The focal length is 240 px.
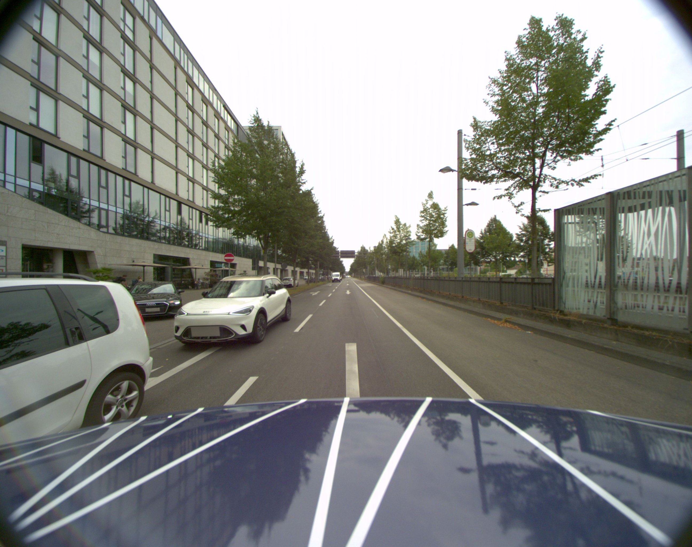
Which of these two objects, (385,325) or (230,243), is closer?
(385,325)

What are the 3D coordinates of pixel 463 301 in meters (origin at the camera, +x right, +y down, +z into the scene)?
(5.31, 1.14, 11.07)

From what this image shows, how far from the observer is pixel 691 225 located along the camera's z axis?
358 centimetres

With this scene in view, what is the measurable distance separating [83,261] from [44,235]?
4.15 meters

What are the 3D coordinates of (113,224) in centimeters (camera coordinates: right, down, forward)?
(-1936, -428, 2008)

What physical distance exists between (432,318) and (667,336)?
5.61 m

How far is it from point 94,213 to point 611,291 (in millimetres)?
28691

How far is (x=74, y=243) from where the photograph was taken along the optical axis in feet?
55.2

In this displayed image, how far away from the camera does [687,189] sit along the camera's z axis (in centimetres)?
377

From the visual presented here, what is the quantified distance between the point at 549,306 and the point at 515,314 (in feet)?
3.76

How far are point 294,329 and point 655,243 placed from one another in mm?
8165

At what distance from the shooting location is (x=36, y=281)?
52.9 ft

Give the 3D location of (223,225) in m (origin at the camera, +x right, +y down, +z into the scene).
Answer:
(-9.24, -3.78, 18.07)

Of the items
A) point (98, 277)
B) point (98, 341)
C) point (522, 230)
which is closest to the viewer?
point (98, 341)

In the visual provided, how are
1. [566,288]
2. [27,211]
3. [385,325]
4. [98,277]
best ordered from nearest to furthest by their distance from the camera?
[566,288], [385,325], [27,211], [98,277]

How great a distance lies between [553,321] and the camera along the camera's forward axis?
241 inches

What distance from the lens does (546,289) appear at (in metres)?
6.38

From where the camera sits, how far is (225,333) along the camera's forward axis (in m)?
4.98

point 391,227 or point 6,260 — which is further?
point 391,227

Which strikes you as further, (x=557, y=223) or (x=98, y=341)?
(x=557, y=223)

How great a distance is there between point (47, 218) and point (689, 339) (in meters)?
27.1

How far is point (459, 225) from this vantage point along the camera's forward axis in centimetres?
1233

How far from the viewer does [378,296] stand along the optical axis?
18465 mm
